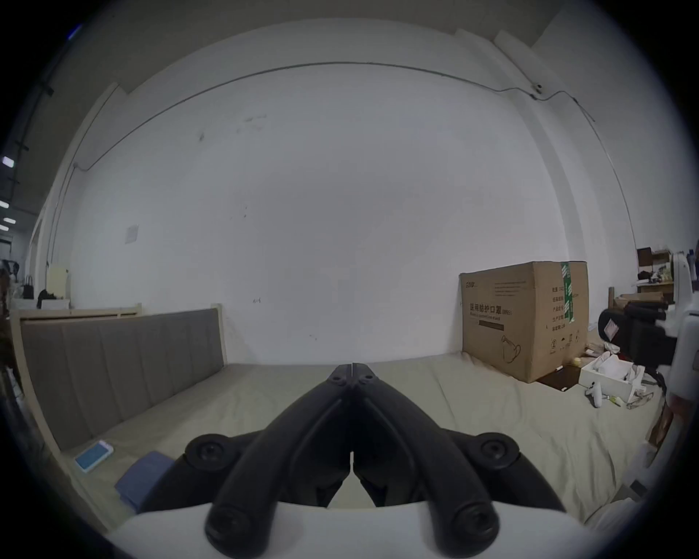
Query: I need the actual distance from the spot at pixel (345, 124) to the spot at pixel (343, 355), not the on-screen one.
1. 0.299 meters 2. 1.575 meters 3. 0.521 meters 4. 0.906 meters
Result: 2
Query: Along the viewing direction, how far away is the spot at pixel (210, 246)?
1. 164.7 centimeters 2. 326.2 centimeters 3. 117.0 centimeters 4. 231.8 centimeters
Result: 3
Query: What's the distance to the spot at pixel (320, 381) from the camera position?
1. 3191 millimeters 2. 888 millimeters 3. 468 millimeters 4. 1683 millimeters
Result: 2
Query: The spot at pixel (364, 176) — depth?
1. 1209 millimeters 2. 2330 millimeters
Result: 1
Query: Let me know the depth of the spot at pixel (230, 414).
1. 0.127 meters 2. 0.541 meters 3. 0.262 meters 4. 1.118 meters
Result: 2
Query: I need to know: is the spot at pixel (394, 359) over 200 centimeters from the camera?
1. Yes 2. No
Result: 2
